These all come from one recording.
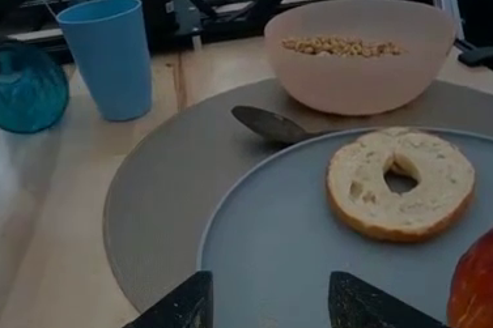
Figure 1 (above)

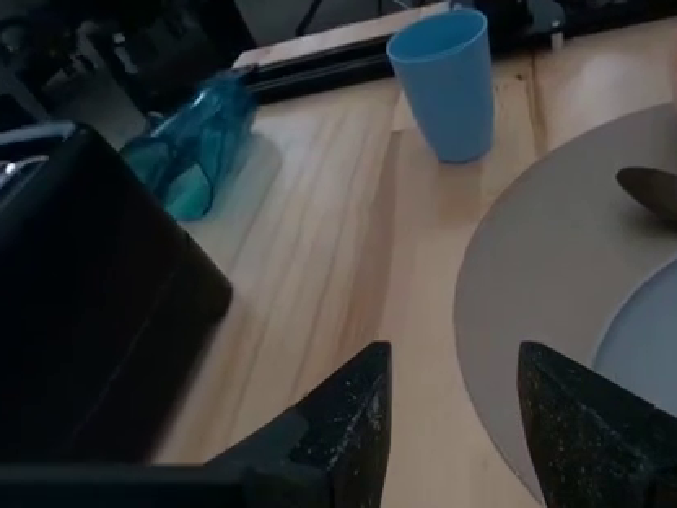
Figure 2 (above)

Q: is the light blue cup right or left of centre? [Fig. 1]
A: left
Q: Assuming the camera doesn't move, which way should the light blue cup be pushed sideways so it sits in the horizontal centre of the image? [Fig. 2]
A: left
